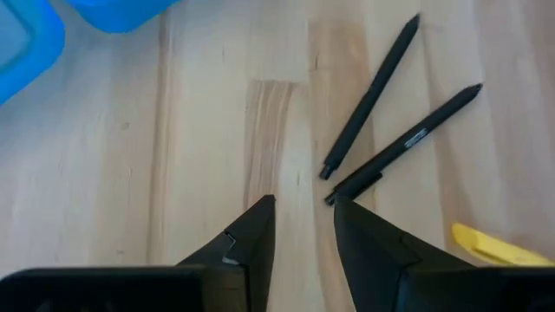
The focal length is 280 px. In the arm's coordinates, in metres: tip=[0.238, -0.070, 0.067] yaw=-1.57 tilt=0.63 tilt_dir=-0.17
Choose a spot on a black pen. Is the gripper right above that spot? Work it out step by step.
Black pen: at (365, 177)
Where the gripper would land: (282, 218)
Gap right in the picture ≈ 0.053 m
Gap up in the picture ≈ 0.025 m
Picture right, in the arm's axes = (cos(yaw), sin(yaw)) = (cos(-1.57), sin(-1.57)) = (0.001, -1.000)
Picture up, in the arm's axes = (-sin(yaw), cos(yaw)) = (1.000, 0.001)
Move = gap right × picture right + gap up × picture up = 0.053 × (0.001, -1.000) + 0.025 × (1.000, 0.001) = (0.025, -0.053) m
Target = tip + move = (0.238, -0.070) + (0.025, -0.053) = (0.263, -0.123) m
Distance to move = √(0.025² + (-0.053)²) = 0.059 m
Lined up (within 0.02 m)? 0.059 ≥ 0.02, so no
